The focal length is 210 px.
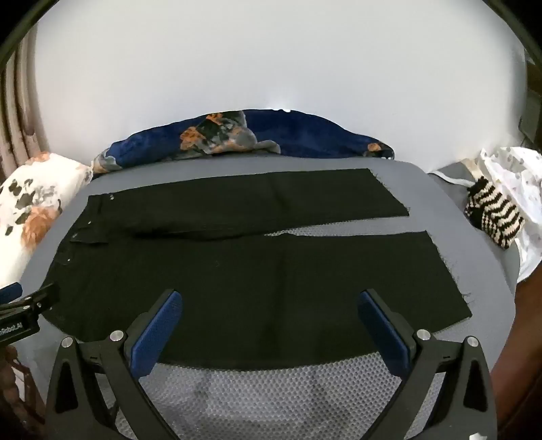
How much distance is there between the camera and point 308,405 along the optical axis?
15.3cm

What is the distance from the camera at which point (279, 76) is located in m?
0.496

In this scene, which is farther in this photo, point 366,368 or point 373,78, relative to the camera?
point 373,78

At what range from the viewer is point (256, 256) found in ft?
0.990

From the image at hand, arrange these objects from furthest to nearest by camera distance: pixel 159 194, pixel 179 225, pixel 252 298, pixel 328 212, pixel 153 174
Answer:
pixel 153 174, pixel 159 194, pixel 328 212, pixel 179 225, pixel 252 298

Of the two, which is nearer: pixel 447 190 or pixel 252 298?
pixel 252 298

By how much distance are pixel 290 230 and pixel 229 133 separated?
353 millimetres

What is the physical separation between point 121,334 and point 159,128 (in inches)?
25.12

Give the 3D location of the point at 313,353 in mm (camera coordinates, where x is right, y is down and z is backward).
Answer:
(48, 137, -197)

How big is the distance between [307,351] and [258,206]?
26.8 cm

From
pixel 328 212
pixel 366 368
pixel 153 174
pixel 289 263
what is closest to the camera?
pixel 366 368

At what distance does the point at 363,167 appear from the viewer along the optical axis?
1.730ft

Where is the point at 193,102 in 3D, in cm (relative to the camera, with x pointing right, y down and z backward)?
(-23.9, -39.9, -53.7)

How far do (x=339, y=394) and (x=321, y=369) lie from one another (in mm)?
37

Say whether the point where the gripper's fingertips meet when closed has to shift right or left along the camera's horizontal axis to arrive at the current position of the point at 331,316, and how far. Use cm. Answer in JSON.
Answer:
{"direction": "right", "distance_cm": 7.3}

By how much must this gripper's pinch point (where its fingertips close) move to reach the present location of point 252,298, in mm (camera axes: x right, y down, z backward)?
(-23, 50, -122)

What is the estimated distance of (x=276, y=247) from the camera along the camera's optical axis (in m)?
0.313

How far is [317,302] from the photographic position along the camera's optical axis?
24.4cm

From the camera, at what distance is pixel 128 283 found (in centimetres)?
25.6

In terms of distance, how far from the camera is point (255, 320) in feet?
0.753

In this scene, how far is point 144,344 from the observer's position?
66 mm

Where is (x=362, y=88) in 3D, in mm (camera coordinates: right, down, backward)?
(294, -443, -502)

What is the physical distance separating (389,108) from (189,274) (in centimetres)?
74.8

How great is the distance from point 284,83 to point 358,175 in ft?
1.141

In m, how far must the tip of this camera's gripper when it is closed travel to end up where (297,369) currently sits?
0.129

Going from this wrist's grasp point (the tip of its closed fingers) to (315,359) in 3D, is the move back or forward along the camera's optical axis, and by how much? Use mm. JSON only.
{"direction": "forward", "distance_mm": 63}

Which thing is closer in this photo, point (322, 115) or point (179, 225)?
point (179, 225)
